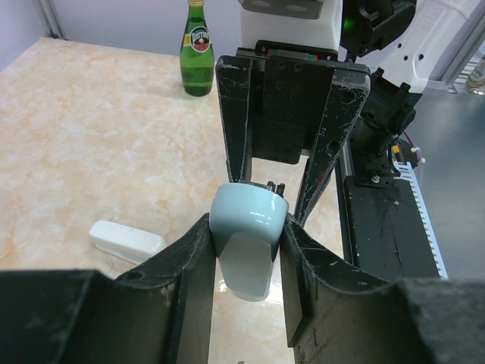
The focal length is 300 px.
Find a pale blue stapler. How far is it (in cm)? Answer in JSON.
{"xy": [242, 265], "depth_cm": 13.0}
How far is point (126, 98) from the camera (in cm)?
60.2
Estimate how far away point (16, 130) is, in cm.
51.8
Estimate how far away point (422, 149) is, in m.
0.58
